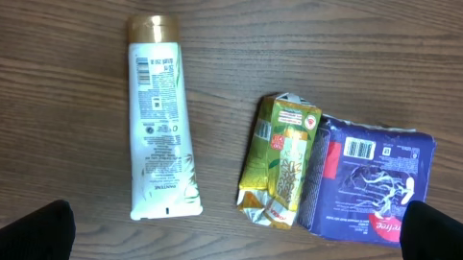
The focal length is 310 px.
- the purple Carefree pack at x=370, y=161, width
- 5 inches.
